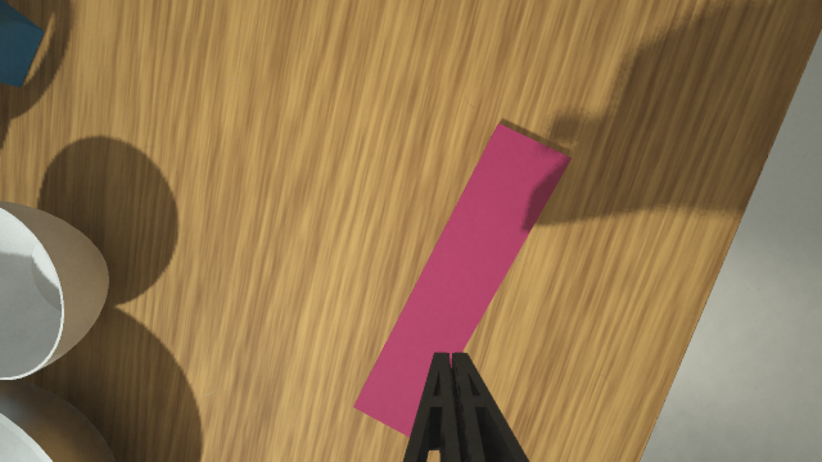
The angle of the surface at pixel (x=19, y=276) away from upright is 45 degrees.
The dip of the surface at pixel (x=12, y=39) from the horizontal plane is 90 degrees.
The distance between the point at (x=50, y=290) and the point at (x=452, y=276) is 218 mm.
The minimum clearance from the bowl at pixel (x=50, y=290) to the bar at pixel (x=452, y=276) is 132 mm.
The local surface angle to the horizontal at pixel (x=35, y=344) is 60 degrees.
